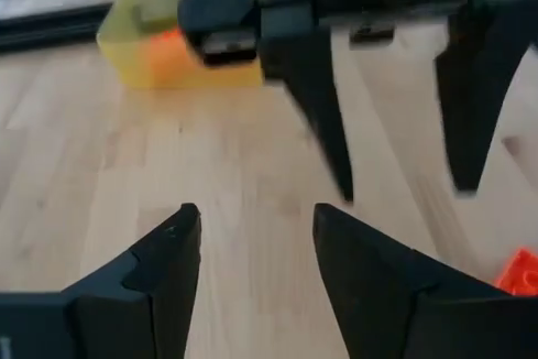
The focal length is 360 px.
How far ahead, along the approach direction, is the orange block at pixel [533, 276] from the gripper fingers? (in m) Just the number.
0.092
Relative to my fingertips, how far to the side is the orange block at pixel [533, 276]? (in m) Just the number. Use signs: + is left.
-0.188
